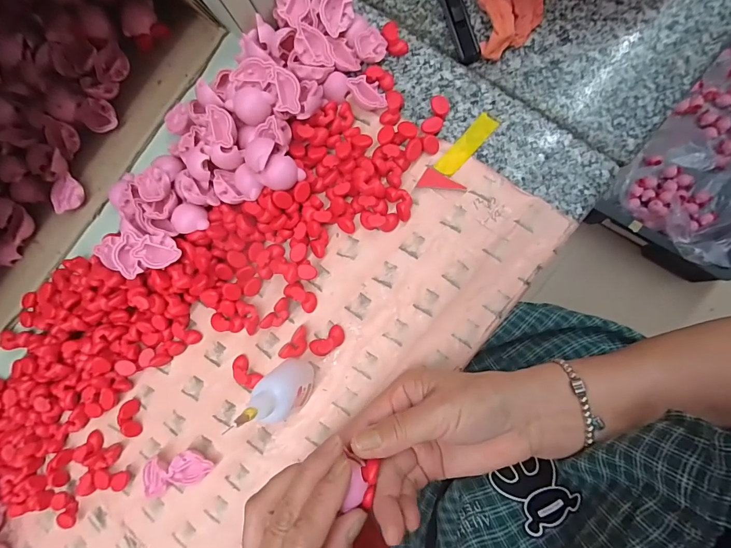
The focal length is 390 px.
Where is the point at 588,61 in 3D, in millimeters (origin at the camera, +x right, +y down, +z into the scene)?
(185, -176, 321)

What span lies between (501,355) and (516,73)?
10.25 inches

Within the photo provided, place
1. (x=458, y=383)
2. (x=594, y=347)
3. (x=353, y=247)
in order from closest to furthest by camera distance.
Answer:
(x=458, y=383), (x=353, y=247), (x=594, y=347)

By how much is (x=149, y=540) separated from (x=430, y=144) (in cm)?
41.6

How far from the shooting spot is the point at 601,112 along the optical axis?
1.034 ft

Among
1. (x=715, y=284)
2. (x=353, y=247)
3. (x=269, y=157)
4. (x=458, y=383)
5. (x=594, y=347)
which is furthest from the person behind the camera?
(x=715, y=284)

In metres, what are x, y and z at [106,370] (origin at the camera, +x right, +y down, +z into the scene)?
(-0.230, 0.085, 0.342)

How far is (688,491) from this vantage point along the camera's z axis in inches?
6.94

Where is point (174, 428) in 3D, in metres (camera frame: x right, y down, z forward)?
(-0.168, 0.137, 0.342)

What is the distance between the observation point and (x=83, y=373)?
349 millimetres

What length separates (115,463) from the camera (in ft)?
1.138

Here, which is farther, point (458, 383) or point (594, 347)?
point (594, 347)

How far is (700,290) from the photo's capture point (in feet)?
3.031

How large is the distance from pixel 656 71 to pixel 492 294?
0.734 ft

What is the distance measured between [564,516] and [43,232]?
0.489 meters

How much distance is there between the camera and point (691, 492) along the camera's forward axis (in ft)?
0.573

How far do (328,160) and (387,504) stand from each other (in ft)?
0.842

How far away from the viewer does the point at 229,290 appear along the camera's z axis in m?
0.322

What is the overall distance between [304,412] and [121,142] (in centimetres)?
30.2

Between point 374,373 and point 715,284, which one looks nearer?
point 374,373

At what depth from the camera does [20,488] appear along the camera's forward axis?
0.348 m

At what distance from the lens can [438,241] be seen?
1.033 feet
